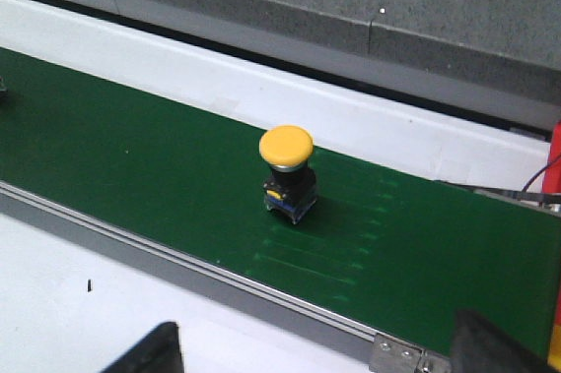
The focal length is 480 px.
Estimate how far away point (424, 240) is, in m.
0.380
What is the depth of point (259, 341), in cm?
40.7
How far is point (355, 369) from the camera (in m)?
0.391
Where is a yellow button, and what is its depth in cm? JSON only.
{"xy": [286, 146], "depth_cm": 32.8}
